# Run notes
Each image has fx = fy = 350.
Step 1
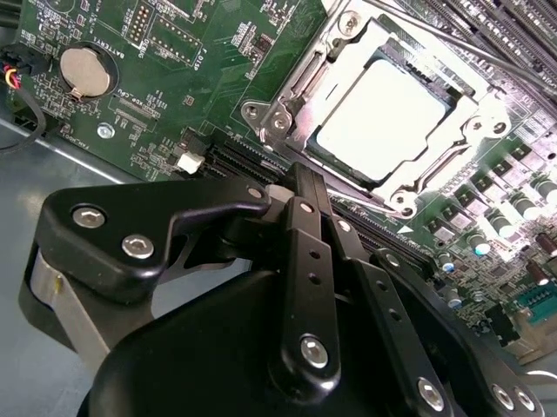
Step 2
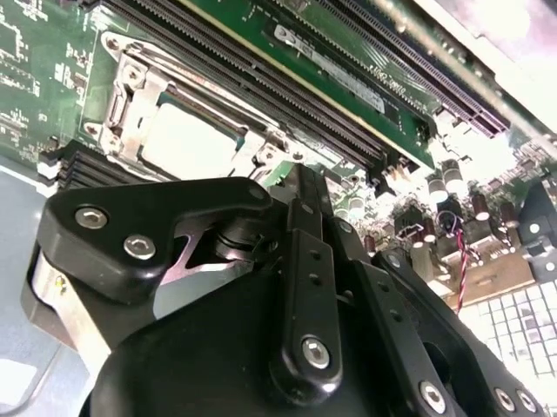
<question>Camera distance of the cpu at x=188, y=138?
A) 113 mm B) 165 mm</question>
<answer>B</answer>
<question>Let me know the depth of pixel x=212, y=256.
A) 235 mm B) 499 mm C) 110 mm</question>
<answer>C</answer>
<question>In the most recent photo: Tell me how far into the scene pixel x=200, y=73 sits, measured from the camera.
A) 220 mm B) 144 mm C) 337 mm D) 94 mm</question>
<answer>B</answer>
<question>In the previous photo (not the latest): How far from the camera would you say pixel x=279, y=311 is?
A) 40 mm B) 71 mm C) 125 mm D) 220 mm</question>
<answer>B</answer>
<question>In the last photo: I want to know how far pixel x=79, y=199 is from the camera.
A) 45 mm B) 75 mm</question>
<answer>B</answer>
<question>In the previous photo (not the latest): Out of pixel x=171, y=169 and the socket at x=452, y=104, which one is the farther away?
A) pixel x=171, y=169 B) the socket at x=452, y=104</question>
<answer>A</answer>
